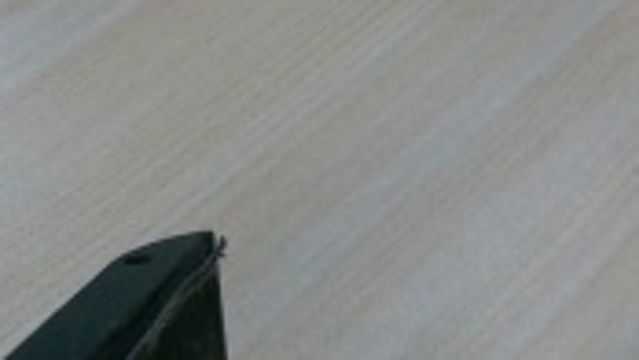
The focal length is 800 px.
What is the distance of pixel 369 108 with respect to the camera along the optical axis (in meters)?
0.159

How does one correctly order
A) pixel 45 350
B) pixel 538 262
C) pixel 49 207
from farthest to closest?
pixel 49 207 → pixel 538 262 → pixel 45 350

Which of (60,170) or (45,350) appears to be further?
(60,170)

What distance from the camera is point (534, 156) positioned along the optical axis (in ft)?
0.480

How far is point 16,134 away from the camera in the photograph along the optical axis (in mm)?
171

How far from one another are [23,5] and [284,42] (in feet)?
0.204

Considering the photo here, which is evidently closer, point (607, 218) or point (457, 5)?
point (607, 218)

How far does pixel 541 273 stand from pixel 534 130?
1.23 inches

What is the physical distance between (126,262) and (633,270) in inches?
3.28

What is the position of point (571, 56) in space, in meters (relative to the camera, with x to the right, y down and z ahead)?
(0.052, -0.025, 0.158)

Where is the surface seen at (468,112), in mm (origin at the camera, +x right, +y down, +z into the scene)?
(29, -13, 155)

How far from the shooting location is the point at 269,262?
0.471 ft

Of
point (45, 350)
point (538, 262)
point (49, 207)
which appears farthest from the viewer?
point (49, 207)

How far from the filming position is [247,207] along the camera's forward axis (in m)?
0.151

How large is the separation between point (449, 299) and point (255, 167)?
4.7 cm

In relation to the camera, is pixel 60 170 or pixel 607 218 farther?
pixel 60 170

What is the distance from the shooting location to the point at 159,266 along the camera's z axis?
0.295ft

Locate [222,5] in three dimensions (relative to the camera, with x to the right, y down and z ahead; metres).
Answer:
(-0.020, -0.038, 0.183)

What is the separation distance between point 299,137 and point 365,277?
34mm

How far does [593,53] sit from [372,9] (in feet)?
0.159

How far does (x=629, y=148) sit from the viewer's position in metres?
0.143

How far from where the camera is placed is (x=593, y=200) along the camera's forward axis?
0.139 m

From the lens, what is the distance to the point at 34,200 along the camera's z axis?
0.161 metres
